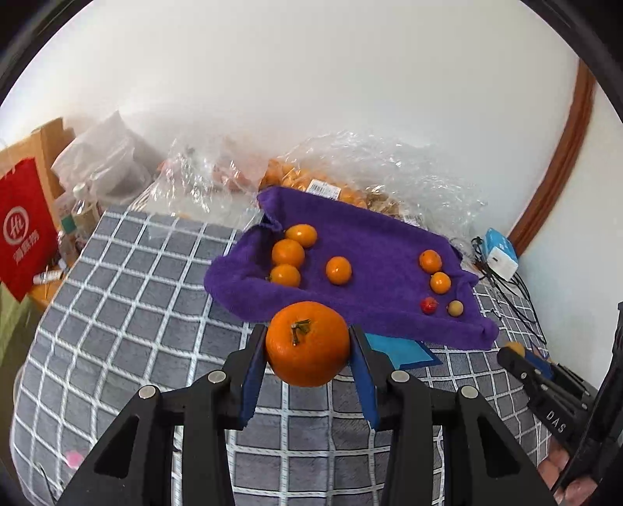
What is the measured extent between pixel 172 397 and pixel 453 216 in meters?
0.568

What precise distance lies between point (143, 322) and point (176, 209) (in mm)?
174

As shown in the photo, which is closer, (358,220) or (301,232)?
(301,232)

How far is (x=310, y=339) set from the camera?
0.320 feet

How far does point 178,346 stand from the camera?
194mm

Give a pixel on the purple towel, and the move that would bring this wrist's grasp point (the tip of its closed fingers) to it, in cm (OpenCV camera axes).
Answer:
(374, 241), offset (11.0, -8.2, 25.1)

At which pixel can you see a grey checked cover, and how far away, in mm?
(129, 311), 198 mm

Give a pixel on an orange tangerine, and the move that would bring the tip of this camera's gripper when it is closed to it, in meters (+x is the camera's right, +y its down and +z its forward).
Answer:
(308,345), offset (0.001, -0.004, -0.034)

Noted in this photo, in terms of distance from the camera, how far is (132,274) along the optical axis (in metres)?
0.227

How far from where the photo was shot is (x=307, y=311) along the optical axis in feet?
0.355

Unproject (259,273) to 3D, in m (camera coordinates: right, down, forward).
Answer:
(-0.049, 0.003, 0.242)

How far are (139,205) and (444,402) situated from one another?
0.428 meters

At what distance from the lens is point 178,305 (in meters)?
0.224

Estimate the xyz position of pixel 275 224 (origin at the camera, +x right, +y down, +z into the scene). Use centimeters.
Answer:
(-4.0, -5.8, 29.9)

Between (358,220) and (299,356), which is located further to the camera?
(358,220)

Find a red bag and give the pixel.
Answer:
(23, 230)

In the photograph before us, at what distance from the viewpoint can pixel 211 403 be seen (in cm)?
6.2

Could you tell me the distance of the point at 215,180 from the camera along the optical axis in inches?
12.91

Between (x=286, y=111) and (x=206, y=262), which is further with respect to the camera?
(x=286, y=111)

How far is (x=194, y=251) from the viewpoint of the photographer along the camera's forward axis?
276 millimetres

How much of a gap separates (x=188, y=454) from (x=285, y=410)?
0.522ft
